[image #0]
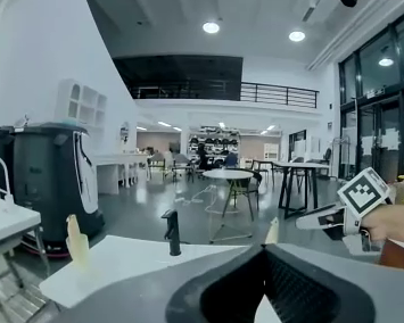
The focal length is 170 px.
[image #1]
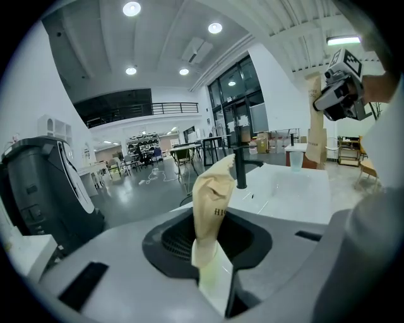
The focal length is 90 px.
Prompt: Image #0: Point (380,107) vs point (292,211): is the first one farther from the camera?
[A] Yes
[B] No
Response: A

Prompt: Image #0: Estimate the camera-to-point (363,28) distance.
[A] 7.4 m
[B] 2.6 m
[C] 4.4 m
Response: B

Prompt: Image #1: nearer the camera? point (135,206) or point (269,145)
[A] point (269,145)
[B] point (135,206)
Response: B

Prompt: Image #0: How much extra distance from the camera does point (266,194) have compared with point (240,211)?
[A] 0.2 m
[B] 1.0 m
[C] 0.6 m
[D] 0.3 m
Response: B

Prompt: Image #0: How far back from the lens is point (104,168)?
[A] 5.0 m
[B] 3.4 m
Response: B

